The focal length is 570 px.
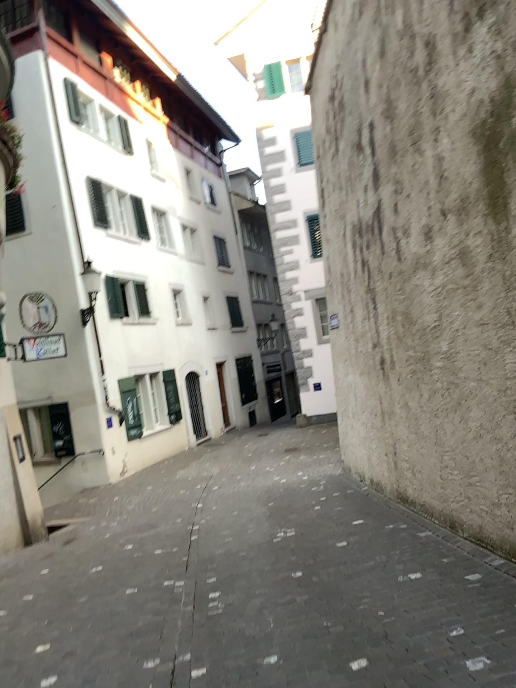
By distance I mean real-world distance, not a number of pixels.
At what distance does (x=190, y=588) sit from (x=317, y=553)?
1.09 metres

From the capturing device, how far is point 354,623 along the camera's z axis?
10.9 ft

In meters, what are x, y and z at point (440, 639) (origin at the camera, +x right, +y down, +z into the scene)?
(0.93, 1.53, 2.89)

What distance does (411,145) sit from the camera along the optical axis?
4.95 metres

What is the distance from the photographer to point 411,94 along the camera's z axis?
4848 millimetres

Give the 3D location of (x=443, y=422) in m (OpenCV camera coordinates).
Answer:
(1.51, 0.69, 4.64)

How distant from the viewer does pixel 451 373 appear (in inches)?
174

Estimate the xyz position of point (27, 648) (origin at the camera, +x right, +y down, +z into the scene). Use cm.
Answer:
(-149, 202, 372)

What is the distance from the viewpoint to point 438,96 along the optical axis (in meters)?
4.30

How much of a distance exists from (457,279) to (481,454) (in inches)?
52.0

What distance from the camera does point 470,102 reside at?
3.76 metres

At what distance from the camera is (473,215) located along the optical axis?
3.88 meters

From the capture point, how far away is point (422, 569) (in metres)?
4.00

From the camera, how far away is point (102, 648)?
141 inches
